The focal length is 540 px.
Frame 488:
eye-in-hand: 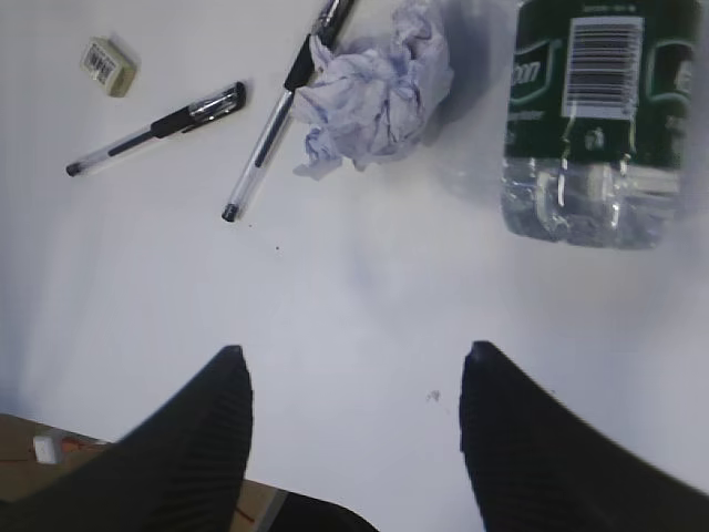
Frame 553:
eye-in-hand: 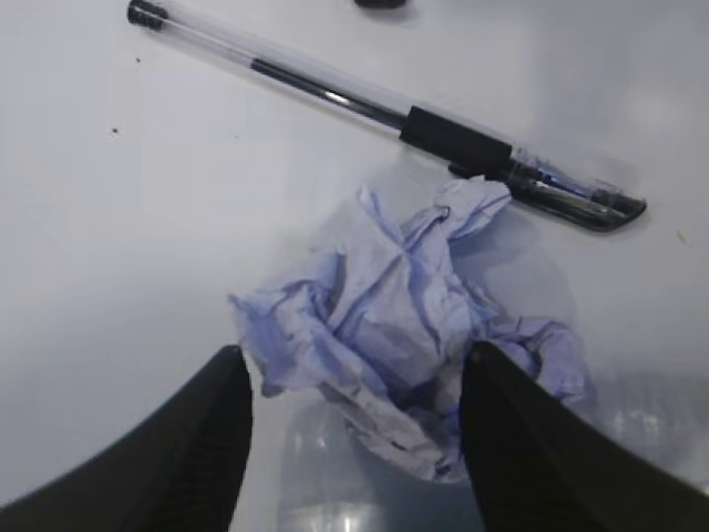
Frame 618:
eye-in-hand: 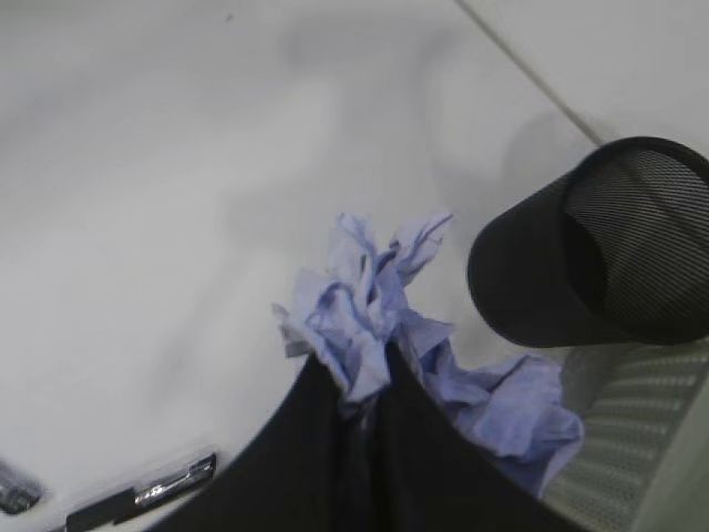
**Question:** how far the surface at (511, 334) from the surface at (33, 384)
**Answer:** 0.24 m.

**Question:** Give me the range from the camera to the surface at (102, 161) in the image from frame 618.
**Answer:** 0.29 m.

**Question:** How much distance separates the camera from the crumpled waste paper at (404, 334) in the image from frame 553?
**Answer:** 0.12 m.

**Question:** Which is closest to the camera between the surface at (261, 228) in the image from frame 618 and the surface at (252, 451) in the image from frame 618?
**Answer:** The surface at (252, 451) in the image from frame 618.

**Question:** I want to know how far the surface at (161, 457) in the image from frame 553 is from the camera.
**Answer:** 0.08 m.

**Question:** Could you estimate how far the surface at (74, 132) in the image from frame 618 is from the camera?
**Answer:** 0.29 m.

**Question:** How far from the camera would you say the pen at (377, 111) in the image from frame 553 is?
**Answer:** 0.16 m.

